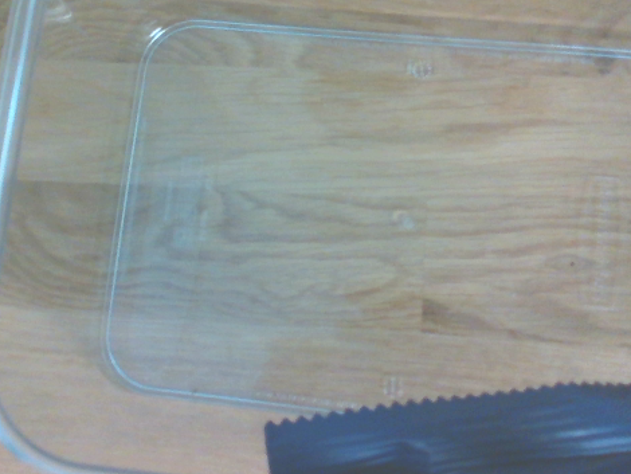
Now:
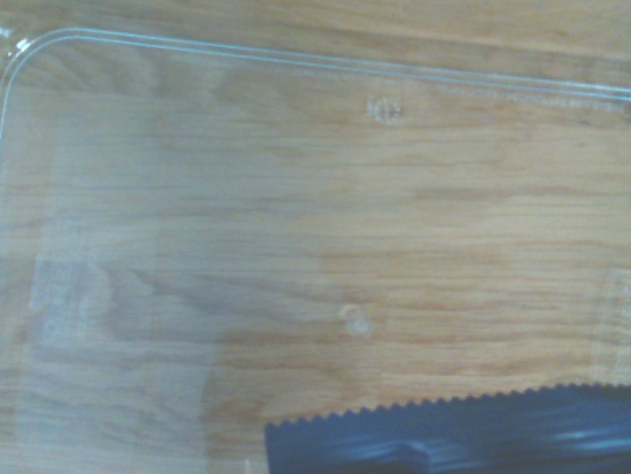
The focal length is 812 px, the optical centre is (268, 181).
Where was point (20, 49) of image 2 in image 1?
[154, 36]
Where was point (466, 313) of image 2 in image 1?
[486, 213]
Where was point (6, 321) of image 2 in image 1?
[147, 231]
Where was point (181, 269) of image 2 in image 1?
[274, 189]
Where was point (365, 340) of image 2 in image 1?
[412, 235]
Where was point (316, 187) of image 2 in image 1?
[371, 126]
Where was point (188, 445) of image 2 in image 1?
[283, 316]
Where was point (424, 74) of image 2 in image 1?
[448, 43]
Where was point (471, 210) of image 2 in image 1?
[486, 138]
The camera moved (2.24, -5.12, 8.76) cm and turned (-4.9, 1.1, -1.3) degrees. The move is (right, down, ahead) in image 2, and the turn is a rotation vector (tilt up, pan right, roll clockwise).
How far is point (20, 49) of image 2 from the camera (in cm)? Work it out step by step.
Match in image 1: (154, 36)
Lens distortion: small
Corrected for the turn = (154, 36) rotated by (4.9, -1.1, 1.3) degrees = (140, -40)
Disparity in x = 140 − 20 = 120 px
Pixels from centre = 140 − 268 = -128 px
Depth = (focal length × move right − pixels from centre × move ahead) ÷ disparity = (812 × 2.24 − (-128) × 8.76) ÷ 120 = (1818.88 − (-1121.28)) ÷ 120 = 2940.16 ÷ 120 = 24.5 cm
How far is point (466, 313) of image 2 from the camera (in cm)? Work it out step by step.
Match in image 1: (486, 213)
Lens distortion: small
Corrected for the turn = (486, 213) rotated by (4.9, -1.1, 1.3) degrees = (469, 148)
Disparity in y = 148 − 313 = -165 px
Pixels from centre = 148 − 181 = -33 px
Depth = (focal length × move down − pixels from centre × move ahead) ÷ disparity = (812 × (-5.12) − (-33) × 8.76) ÷ (-165) = (-4157.44 − (-289.08)) ÷ (-165) = -3868.36 ÷ (-165) = 23.4 cm
